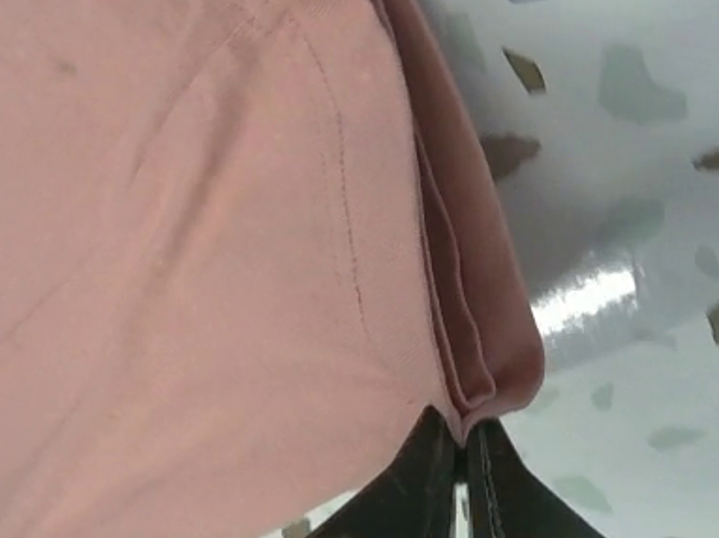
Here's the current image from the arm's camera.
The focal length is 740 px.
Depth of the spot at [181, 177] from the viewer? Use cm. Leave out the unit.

22.2

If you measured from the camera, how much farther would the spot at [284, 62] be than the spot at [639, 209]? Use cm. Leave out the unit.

2.5

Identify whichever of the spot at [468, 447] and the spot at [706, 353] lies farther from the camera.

spot at [706, 353]

